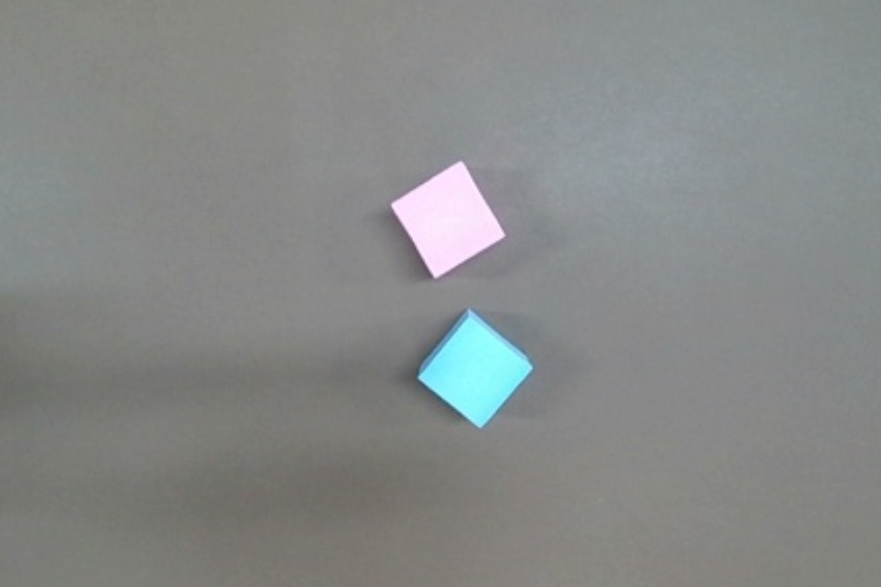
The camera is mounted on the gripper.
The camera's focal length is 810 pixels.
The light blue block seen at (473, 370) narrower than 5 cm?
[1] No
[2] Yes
1
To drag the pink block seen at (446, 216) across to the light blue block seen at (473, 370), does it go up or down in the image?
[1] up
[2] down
2
